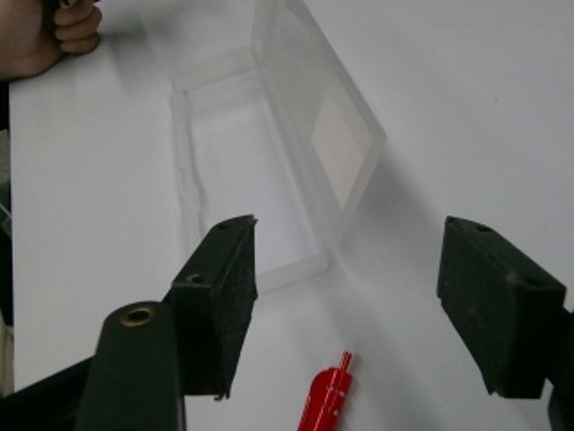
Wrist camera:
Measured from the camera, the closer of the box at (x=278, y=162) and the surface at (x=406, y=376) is the surface at (x=406, y=376).
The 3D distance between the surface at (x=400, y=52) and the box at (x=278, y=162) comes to 0.14 metres.
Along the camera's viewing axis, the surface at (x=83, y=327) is 0.23 metres out.
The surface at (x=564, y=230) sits 0.19 metres from the camera.
